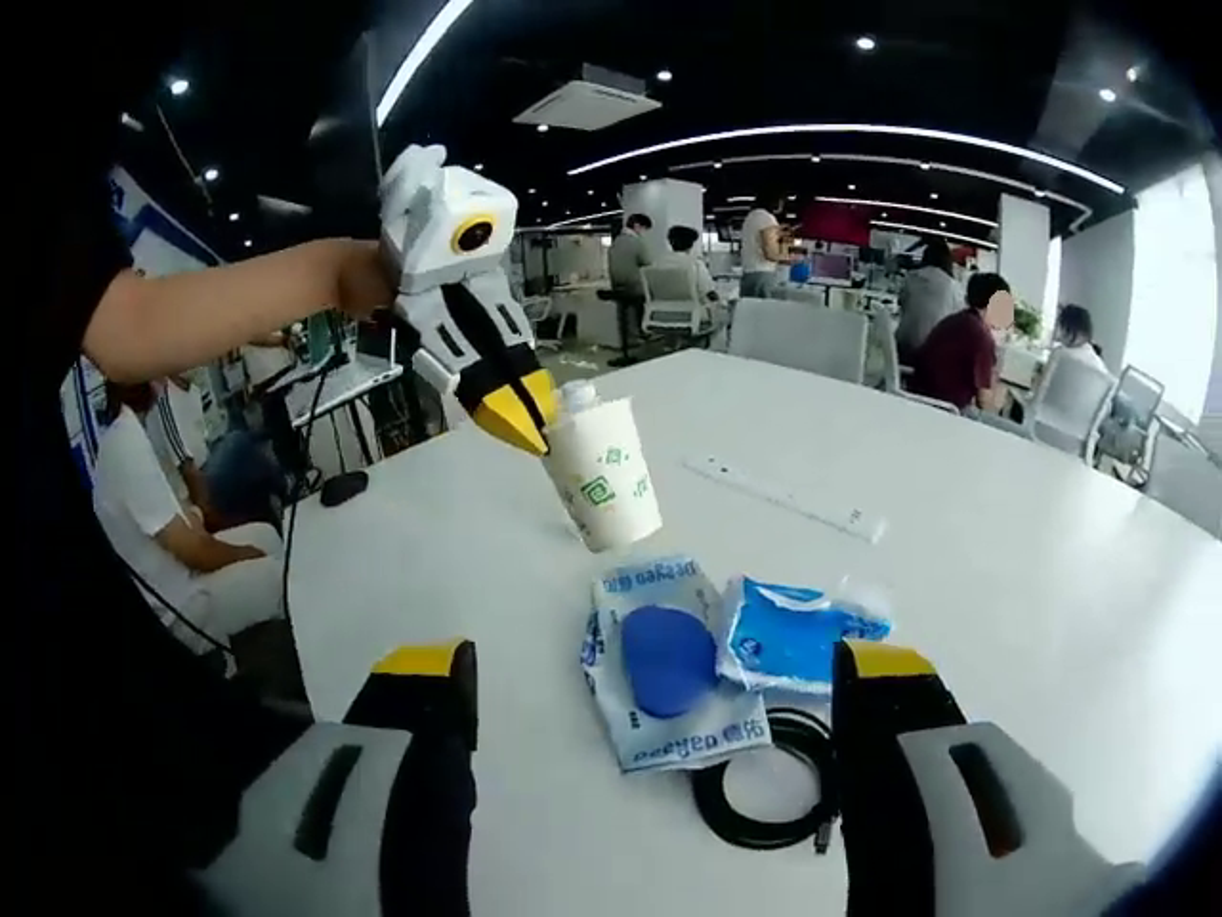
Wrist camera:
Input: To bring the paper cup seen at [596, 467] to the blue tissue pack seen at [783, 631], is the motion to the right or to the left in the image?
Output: Right
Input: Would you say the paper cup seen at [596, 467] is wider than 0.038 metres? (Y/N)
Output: Y
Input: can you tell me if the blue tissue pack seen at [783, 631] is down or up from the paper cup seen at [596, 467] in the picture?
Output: Down
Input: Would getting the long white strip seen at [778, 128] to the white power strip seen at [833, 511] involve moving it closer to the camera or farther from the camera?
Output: Closer
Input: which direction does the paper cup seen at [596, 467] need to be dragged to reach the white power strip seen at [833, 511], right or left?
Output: Right
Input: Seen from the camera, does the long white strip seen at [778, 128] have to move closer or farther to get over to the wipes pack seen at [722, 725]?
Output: Closer
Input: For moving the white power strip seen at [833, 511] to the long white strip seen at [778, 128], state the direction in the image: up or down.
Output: Up
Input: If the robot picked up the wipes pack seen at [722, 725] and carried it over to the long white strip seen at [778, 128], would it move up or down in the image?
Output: Up
